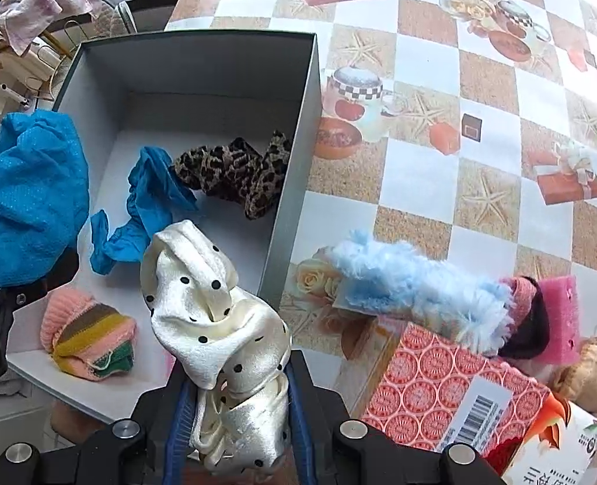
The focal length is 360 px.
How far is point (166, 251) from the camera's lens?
0.319 ft

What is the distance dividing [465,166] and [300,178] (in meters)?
0.154

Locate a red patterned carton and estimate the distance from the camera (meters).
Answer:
(440, 388), 0.126 meters

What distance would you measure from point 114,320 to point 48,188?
0.181 m

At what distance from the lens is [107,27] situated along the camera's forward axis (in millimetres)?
816

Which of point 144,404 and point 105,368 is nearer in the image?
point 144,404

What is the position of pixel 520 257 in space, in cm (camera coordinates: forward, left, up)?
(27.3, -19.6, -0.9)

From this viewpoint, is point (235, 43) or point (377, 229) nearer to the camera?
point (235, 43)

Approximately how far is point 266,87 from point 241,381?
26.9cm

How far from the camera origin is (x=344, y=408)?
0.298ft

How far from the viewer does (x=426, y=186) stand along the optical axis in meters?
0.292

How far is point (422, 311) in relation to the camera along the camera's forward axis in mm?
219

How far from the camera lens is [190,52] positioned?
10.01 inches

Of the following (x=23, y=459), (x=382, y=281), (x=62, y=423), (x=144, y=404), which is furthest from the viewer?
(x=62, y=423)

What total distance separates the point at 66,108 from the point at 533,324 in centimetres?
40.7

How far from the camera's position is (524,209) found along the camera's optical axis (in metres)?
0.279

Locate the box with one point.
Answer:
(299, 151)

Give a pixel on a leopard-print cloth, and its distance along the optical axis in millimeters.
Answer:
(236, 173), 245 millimeters

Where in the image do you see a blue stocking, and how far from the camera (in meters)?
(143, 214), 0.269 meters

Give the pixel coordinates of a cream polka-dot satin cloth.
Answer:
(219, 312)

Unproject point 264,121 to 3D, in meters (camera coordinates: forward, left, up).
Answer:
(0.313, 0.028, 0.110)

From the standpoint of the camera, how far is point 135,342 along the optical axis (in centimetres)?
28.3
